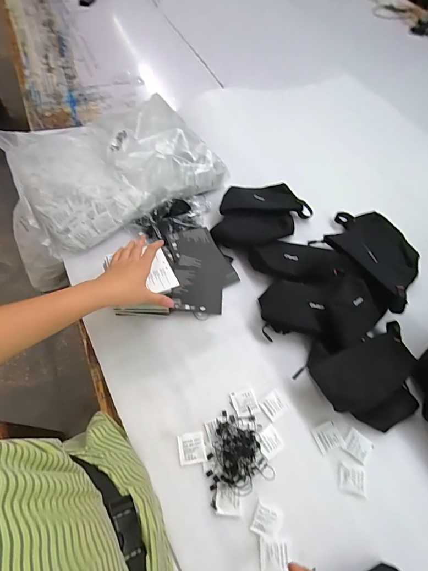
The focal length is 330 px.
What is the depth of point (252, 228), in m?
0.714
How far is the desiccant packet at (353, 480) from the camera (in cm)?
49.2
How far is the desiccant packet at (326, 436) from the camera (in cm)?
52.9
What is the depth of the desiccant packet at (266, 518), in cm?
46.1
